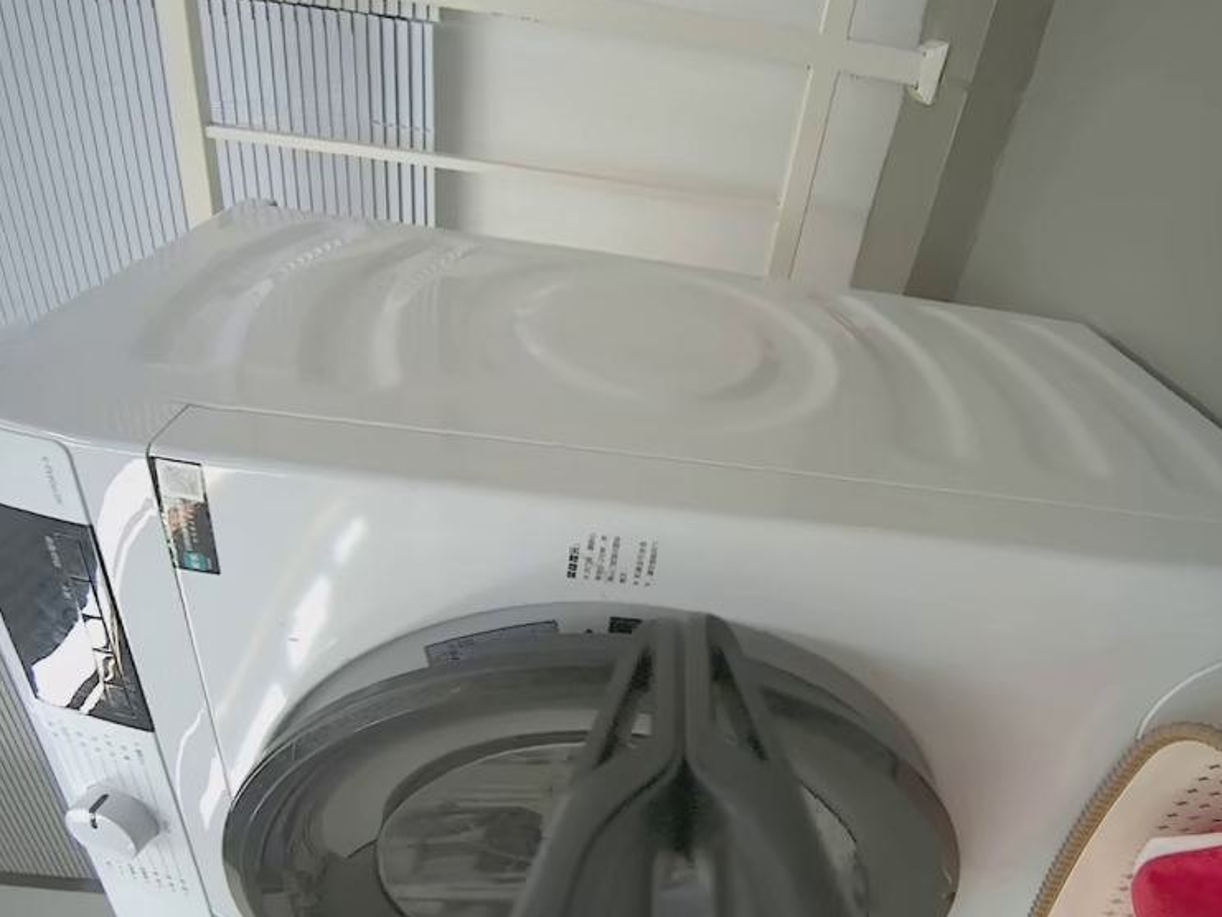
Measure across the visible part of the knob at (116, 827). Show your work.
True span ≈ 4.9 cm
Endpoints: (78, 800), (142, 846)
Span in the image = sqrt((142 - 78)^2 + (846 - 800)^2) = 79 px
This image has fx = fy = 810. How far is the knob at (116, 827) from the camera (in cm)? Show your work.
Distance from the camera = focal length * true span / span in the image = 810 * 4.9 / 79 = 50.2 cm
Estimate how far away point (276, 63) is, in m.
1.064
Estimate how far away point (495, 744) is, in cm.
45.3
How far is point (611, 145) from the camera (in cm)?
112.1
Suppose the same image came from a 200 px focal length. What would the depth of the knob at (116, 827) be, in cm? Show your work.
Distance from the camera = focal length * true span / span in the image = 200 * 4.9 / 79 = 12.4 cm
